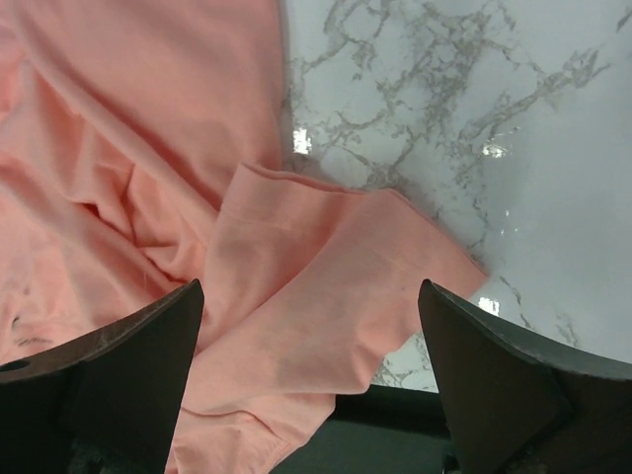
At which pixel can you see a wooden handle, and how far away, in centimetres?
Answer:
I can't tell, because I don't see any wooden handle.
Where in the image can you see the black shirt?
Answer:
This image doesn't seem to have a black shirt in it.
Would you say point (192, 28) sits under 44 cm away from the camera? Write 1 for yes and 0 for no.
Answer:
1
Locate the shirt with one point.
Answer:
(326, 268)
